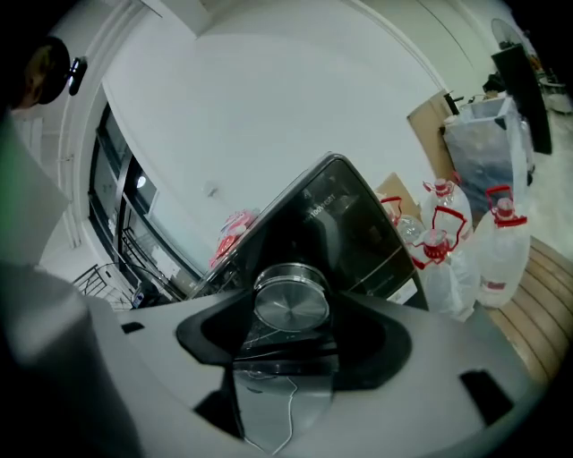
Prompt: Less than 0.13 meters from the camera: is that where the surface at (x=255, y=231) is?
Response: yes

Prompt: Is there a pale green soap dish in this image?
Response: no

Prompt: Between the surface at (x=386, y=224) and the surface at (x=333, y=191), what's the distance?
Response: about 0.049 meters

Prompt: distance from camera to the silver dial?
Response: about 0.094 meters

